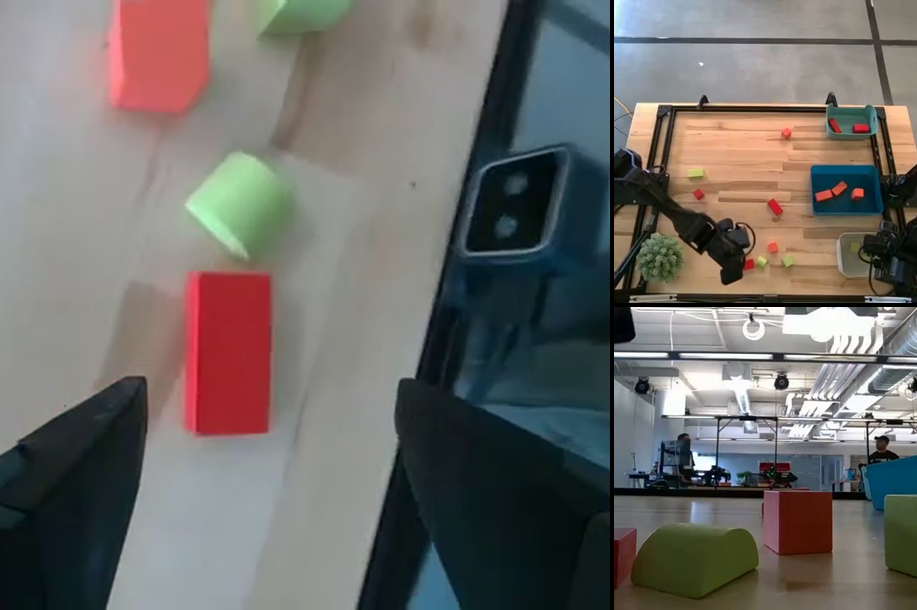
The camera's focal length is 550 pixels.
Measured sideways from the fingers, the position of the red bar at <229, 353> is 1 centimeter to the left.
Measured along the approach axis, the fingertips are short of the red bar at <229, 353> by 8 centimeters.
